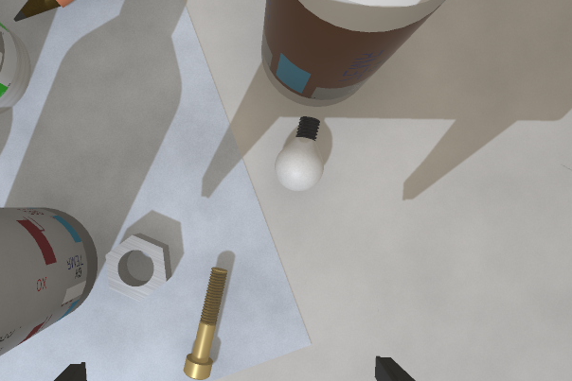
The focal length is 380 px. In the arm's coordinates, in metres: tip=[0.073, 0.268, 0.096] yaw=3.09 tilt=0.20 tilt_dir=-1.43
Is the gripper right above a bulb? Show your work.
Bulb: pixel (300, 158)
Going straight down, the gripper lands at: (236, 309)
Gap right in the picture ≈ 0.037 m
Gap up in the picture ≈ 0.085 m
Picture right, in the arm's axes = (cos(yaw), sin(yaw)) = (cos(3.09), sin(3.09)) = (-0.999, 0.052)
Picture up, in the arm's axes = (-sin(yaw), cos(yaw)) = (-0.052, -0.999)
Move = gap right · picture right + gap up · picture up = 0.037 · (-0.999, 0.052) + 0.085 · (-0.052, -0.999) = (-0.041, -0.083) m
New position = tip + move = (0.073, 0.268) + (-0.041, -0.083) = (0.032, 0.185) m
Length of the move = √((-0.041)² + (-0.083)²) = 0.093 m
Lined up (within 0.02 m)? 0.093 ≥ 0.02, so no
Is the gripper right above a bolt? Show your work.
Bolt: pixel (207, 323)
Going straight down, the gripper lands at: (236, 309)
Gap right in the picture ≈ -0.016 m
Gap up in the picture ≈ -0.005 m
Picture right, in the arm's axes = (cos(yaw), sin(yaw)) = (cos(3.09), sin(3.09)) = (-0.999, 0.052)
Picture up, in the arm's axes = (-sin(yaw), cos(yaw)) = (-0.052, -0.999)
Move = gap right · picture right + gap up · picture up = -0.016 · (-0.999, 0.052) + (-0.005) · (-0.052, -0.999) = (0.016, 0.004) m
New position = tip + move = (0.073, 0.268) + (0.016, 0.004) = (0.089, 0.272) m
Length of the move = √(0.016² + 0.004²) = 0.016 m
Lined up (within 0.02 m)? 0.016 < 0.02, so yes
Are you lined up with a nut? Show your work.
Nut: pixel (122, 273)
Going straight down, the gripper lands at: (236, 309)
Gap right in the picture ≈ -0.064 m
Gap up in the picture ≈ 0.023 m
Picture right, in the arm's axes = (cos(yaw), sin(yaw)) = (cos(3.09), sin(3.09)) = (-0.999, 0.052)
Picture up, in the arm's axes = (-sin(yaw), cos(yaw)) = (-0.052, -0.999)
Move = gap right · picture right + gap up · picture up = -0.064 · (-0.999, 0.052) + 0.023 · (-0.052, -0.999) = (0.063, -0.026) m
New position = tip + move = (0.073, 0.268) + (0.063, -0.026) = (0.136, 0.242) m
Length of the move = √(0.063² + (-0.026)²) = 0.068 m
Lined up (within 0.02 m)? 0.068 ≥ 0.02, so no
